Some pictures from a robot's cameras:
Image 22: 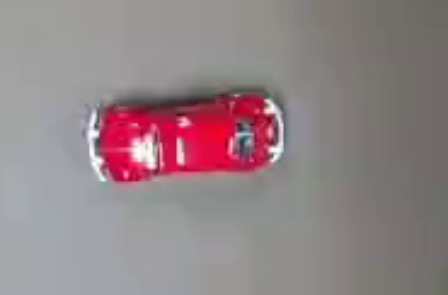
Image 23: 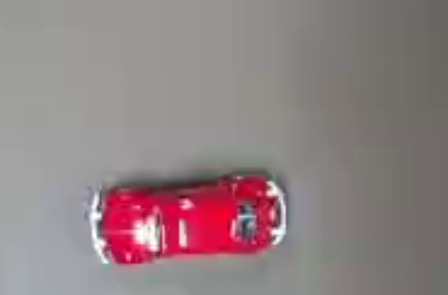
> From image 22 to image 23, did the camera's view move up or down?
Up
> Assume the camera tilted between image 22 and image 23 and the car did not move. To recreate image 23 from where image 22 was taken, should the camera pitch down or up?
Up
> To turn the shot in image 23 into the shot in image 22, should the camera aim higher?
No
